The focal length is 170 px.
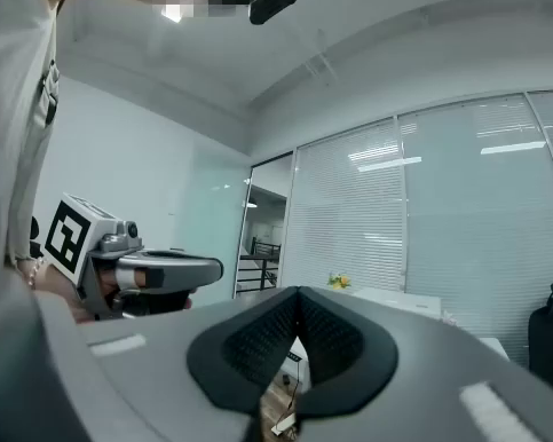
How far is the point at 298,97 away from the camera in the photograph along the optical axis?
195.3 centimetres

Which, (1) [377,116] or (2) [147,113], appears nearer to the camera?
(1) [377,116]

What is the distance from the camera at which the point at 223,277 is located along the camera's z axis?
2279 millimetres

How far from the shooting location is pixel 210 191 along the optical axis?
216.1 centimetres

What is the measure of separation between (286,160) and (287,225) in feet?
3.009

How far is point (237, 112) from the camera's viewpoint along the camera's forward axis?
236.7 cm

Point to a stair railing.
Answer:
(261, 250)

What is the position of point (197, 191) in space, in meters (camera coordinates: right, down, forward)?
(-0.986, -0.348, 2.064)

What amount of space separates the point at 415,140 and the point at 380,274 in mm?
997

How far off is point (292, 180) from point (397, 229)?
1.143 m

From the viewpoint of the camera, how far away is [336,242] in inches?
52.48

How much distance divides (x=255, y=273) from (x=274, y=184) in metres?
1.510

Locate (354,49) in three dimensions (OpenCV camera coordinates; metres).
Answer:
(0.859, -1.996, 1.331)

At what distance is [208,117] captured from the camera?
2.111 meters

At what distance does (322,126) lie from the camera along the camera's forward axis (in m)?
1.588

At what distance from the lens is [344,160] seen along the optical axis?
1.378 m

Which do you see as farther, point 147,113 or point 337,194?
point 147,113

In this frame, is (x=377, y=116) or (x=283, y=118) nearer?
(x=377, y=116)
